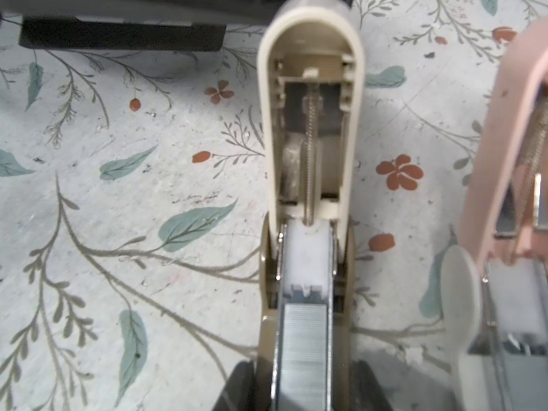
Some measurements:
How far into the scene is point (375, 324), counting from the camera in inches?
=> 4.1
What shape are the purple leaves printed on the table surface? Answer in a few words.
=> The leaves are green, not purple; they're pointed ovals.
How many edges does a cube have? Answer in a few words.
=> Twelve edges
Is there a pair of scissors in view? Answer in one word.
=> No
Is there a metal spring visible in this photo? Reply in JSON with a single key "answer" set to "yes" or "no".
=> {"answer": "yes"}
